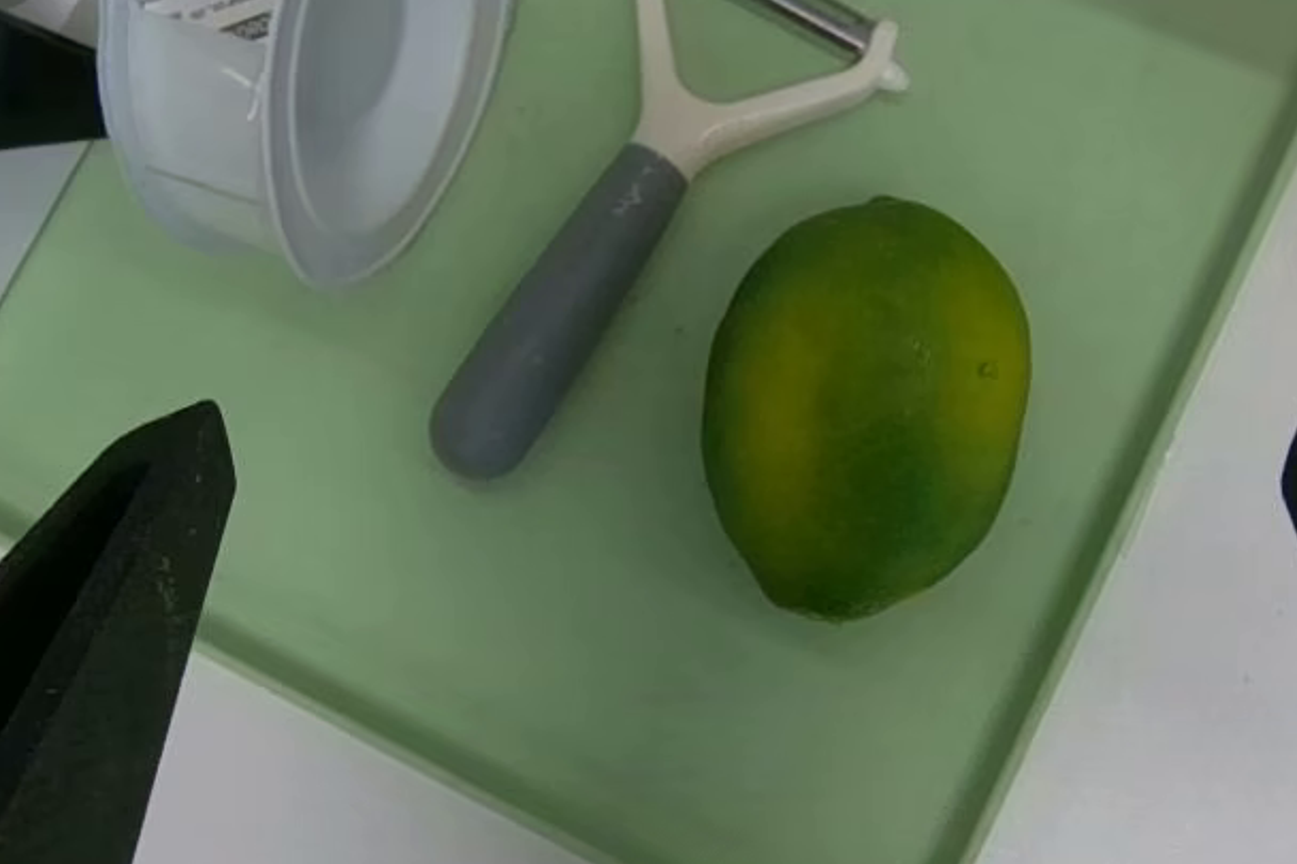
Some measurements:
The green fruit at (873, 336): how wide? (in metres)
0.060 metres
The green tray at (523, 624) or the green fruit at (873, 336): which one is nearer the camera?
the green fruit
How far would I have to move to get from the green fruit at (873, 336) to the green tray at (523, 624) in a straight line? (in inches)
4.4 inches
